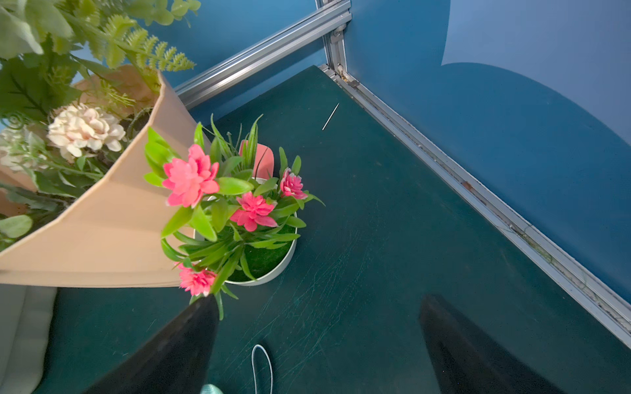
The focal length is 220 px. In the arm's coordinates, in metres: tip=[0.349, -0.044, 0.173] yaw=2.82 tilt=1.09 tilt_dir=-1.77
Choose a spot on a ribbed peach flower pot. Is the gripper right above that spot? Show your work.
Ribbed peach flower pot: at (97, 248)
Spot straight below the gripper: (352, 337)
Error right in the image: about -0.172 m
Error up in the image: about 0.045 m
Image right, in the arm's axes = (cos(yaw), sin(yaw)) = (cos(2.82), sin(2.82)) = (-0.949, 0.316)
Image up, in the arm's axes = (-sin(yaw), cos(yaw)) = (-0.316, -0.949)
Move = error right * image right + error up * image up = -0.172 * (-0.949, 0.316) + 0.045 * (-0.316, -0.949) = (0.149, -0.097) m
New position = tip + move = (0.349, -0.044) + (0.149, -0.097) = (0.498, -0.141) m
Distance to move = sqrt(0.149^2 + (-0.097)^2) = 0.178 m
Lined up (within 0.02 m)? 0.178 >= 0.02, so no
